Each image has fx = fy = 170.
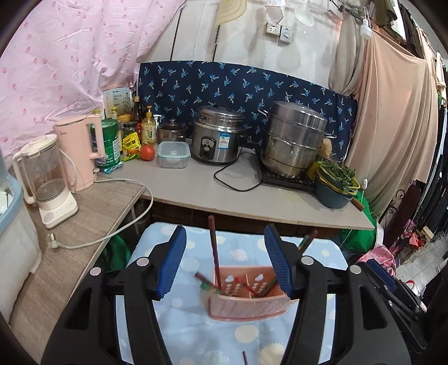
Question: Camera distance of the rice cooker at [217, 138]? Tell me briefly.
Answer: The depth of the rice cooker at [217, 138] is 75.5 cm.

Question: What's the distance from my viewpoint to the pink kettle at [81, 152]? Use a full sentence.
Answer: From the viewpoint of this photo, the pink kettle at [81, 152] is 41.7 cm away.

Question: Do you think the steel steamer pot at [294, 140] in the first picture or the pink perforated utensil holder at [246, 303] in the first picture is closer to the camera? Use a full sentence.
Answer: Between the steel steamer pot at [294, 140] in the first picture and the pink perforated utensil holder at [246, 303] in the first picture, the one closer to the camera is the pink perforated utensil holder.

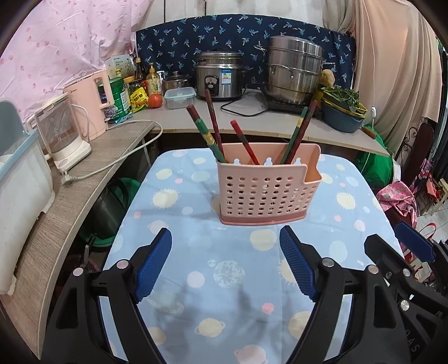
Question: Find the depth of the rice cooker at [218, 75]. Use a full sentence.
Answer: From the lens, the rice cooker at [218, 75] is about 69.5 cm away.

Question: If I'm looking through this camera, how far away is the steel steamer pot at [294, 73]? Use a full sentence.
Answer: Along the camera's viewing axis, the steel steamer pot at [294, 73] is 57.5 cm out.

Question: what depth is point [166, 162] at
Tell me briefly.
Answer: The camera is separated from point [166, 162] by 49.8 cm.

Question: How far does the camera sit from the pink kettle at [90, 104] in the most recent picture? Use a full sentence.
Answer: The pink kettle at [90, 104] in the most recent picture sits 42.8 cm from the camera.

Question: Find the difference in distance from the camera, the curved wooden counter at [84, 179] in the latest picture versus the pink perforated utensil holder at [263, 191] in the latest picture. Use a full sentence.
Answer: The depth of the curved wooden counter at [84, 179] in the latest picture exceeds that of the pink perforated utensil holder at [263, 191] in the latest picture by 6.1 cm.

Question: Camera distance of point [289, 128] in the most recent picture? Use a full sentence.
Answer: The estimated depth of point [289, 128] in the most recent picture from the camera is 59.2 cm.

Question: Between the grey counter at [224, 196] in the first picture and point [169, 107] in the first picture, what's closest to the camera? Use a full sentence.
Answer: When the grey counter at [224, 196] in the first picture and point [169, 107] in the first picture are compared by distance to the camera, the closer is the grey counter at [224, 196] in the first picture.

